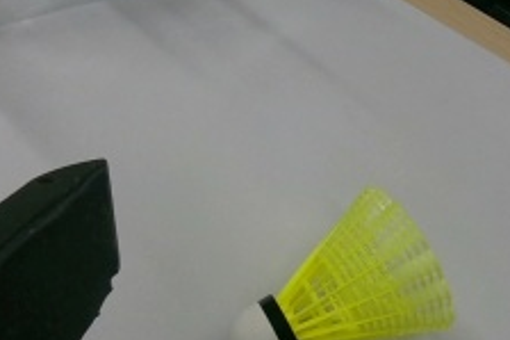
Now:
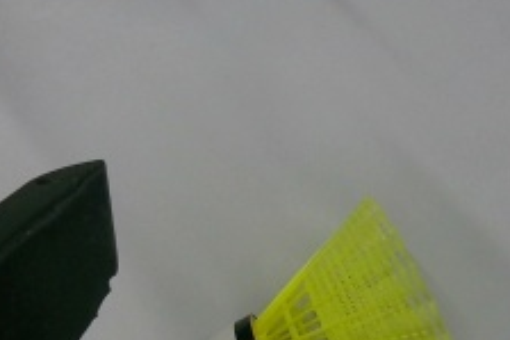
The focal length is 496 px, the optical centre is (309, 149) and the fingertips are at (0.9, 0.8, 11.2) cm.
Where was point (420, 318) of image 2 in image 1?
[426, 274]
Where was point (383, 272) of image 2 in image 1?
[391, 239]
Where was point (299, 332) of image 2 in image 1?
[318, 296]
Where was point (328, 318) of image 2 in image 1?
[345, 283]
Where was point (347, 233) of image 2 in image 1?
[352, 216]
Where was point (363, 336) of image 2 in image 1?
[376, 295]
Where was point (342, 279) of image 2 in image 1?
[356, 248]
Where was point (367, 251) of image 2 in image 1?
[373, 222]
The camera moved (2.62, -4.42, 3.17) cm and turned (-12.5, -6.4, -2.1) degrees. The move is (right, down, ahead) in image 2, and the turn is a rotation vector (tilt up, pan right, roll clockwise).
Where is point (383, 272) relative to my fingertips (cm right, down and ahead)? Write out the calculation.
In image 1: (391, 239)
Lens distortion: small
Corrected for the turn = (391, 239) rotated by (12.5, 6.4, 2.1) degrees = (446, 135)
Shift in y = 135 - 272 = -137 px
Pixels from centre = 135 - 149 = -14 px
Depth = (focal length · move down - pixels from centre · move ahead) / shift = (496 · (-4.42) - (-14) · 3.17) / (-137) = (-2192.32 - (-44.38)) / (-137) = -2147.94 / (-137) = 15.7 cm
Right of the camera = (x - centre x) · depth / focal length = (383 - 309) · 15.7 / 496 = 2.3 cm
Down from the camera = (y - centre y) · depth / focal length = (272 - 149) · 15.7 / 496 = 3.9 cm
From the fingertips = (right, down, depth) - fingertips = (2.3, 3.9, 15.7) - (0.9, 0.8, 11.2) = (1.4, 3.1, 4.5) cm
If I closed now, would that point be between the fingertips? no
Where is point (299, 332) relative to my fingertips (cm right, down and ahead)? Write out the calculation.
In image 1: (318, 296)
Lens distortion: small
Corrected for the turn = (318, 296) rotated by (12.5, 6.4, 2.1) degrees = (369, 186)
Shift in y = 186 - 332 = -146 px
Pixels from centre = 186 - 149 = 37 px
Depth = (focal length · move down - pixels from centre · move ahead) / shift = (496 · (-4.42) - 37 · 3.17) / (-146) = (-2192.32 - 117.29) / (-146) = -2309.61 / (-146) = 15.8 cm
Right of the camera = (x - centre x) · depth / focal length = (299 - 309) · 15.8 / 496 = -0.3 cm
Down from the camera = (y - centre y) · depth / focal length = (332 - 149) · 15.8 / 496 = 5.8 cm
From the fingertips = (right, down, depth) - fingertips = (-0.3, 5.8, 15.8) - (0.9, 0.8, 11.2) = (-1.2, 5.0, 4.6) cm
If I closed now, would that point be between the fingertips? no
